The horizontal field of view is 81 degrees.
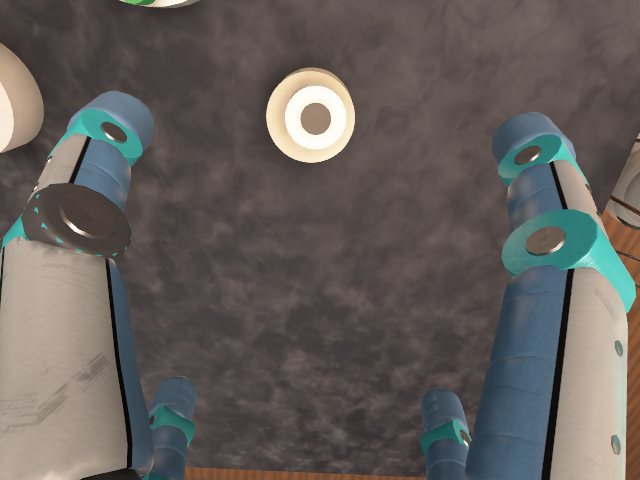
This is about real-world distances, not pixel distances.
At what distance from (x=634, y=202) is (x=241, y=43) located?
2.433ft

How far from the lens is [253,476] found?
2127 millimetres

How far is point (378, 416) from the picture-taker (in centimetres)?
71.6

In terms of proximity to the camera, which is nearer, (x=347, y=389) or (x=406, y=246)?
(x=406, y=246)

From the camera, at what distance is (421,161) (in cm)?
47.4

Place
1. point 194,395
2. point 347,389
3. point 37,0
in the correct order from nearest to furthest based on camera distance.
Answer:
point 194,395 < point 37,0 < point 347,389

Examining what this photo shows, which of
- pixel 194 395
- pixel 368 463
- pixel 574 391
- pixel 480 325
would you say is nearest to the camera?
pixel 574 391

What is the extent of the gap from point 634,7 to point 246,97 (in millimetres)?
423

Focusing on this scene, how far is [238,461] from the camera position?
794 mm

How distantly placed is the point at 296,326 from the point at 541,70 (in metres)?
0.48

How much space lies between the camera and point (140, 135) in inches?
3.49

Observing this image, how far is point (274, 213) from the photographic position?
51.3 cm

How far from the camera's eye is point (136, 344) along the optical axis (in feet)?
2.08

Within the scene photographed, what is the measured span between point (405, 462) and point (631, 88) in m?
0.75

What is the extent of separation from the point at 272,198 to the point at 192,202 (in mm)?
109

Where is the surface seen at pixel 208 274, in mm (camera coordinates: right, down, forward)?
(-167, 52, 564)

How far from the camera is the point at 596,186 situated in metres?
0.49

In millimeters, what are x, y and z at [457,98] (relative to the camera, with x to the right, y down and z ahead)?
(160, -164, 437)

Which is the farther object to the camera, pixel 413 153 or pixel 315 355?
pixel 315 355

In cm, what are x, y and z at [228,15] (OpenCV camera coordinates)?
(-9.7, -23.9, 40.1)

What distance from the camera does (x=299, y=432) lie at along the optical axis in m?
0.74

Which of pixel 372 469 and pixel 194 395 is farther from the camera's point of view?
pixel 372 469

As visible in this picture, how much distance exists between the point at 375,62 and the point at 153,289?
0.45 m
